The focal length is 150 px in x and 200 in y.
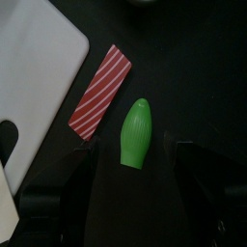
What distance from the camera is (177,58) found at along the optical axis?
167 millimetres

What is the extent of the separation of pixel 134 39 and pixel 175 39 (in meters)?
0.045

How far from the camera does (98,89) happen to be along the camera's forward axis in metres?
0.157

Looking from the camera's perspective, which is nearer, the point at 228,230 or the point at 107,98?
the point at 228,230

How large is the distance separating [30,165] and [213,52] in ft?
0.733

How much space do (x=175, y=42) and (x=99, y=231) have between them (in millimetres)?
181

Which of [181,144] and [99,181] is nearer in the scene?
[181,144]

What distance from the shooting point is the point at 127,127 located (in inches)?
6.24

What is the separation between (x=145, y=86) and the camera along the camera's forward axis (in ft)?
0.545

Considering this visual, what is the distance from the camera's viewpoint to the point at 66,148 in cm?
16.4

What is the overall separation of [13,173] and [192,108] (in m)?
0.203

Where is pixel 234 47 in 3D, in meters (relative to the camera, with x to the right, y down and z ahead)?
(0.127, -0.065, 0.170)

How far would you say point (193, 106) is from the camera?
17.1 centimetres

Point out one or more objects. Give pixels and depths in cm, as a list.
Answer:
- red-and-white striped block [101, 92]: 15.8 cm
- black tabletop [203, 58]: 16.9 cm

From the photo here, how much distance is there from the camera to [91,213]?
0.562 feet

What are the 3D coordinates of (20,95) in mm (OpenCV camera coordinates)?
(-106, -22, 155)

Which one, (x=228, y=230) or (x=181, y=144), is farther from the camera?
(x=181, y=144)

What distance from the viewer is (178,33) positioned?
0.541 ft
